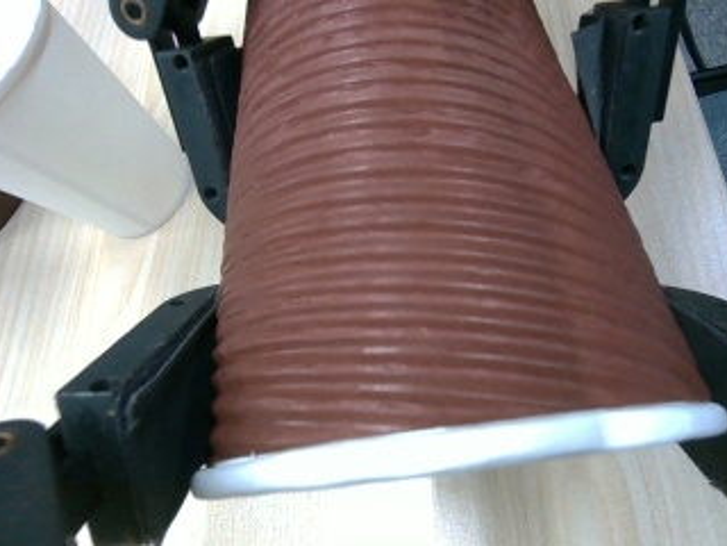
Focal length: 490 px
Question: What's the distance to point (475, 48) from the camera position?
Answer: The camera is 7.4 centimetres from point (475, 48).

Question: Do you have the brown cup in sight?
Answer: yes

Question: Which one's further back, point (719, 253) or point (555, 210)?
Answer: Point (719, 253) is the more distant one.

